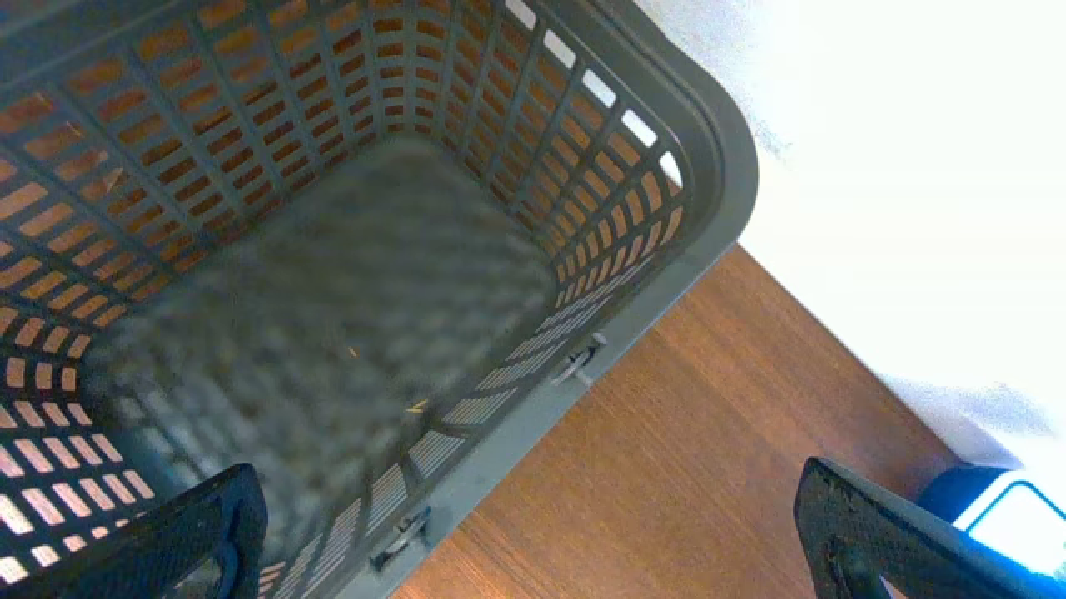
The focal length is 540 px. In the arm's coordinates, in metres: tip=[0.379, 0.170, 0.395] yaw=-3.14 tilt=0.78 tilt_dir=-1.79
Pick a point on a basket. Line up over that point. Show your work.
Basket: pixel (190, 108)
Spot straight below the gripper: (463, 477)
Error right in the image ≈ -0.169 m
Error up in the image ≈ 0.209 m
Image right, in the arm's axes = (cos(yaw), sin(yaw)) = (cos(-3.14), sin(-3.14)) = (-1.000, -0.002)
Image up, in the arm's axes = (-sin(yaw), cos(yaw)) = (0.002, -1.000)
Move = error right × image right + error up × image up = -0.169 × (-1.000, -0.002) + 0.209 × (0.002, -1.000) = (0.169, -0.209) m
Goal = tip + move = (0.379, 0.170) + (0.169, -0.209) = (0.548, -0.039) m
Distance to move = √(0.169² + (-0.209)²) = 0.269 m
Lined up before the move (within 0.02 m)? 0.269 ≥ 0.02, so no
